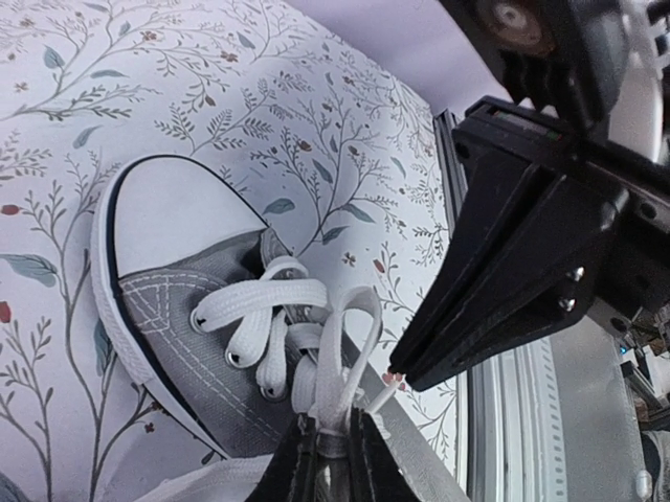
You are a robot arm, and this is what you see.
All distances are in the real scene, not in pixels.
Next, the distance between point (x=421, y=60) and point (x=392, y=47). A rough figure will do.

About 5 centimeters

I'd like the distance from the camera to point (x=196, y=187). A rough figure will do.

About 13 centimeters

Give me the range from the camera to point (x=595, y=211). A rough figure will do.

About 8 centimeters

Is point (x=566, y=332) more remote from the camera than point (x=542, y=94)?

Yep

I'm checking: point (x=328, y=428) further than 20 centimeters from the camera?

Nope

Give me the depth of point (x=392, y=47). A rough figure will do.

About 52 centimeters

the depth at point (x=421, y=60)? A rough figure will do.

About 53 centimeters

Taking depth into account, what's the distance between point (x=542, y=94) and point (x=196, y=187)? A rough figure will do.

About 12 centimeters

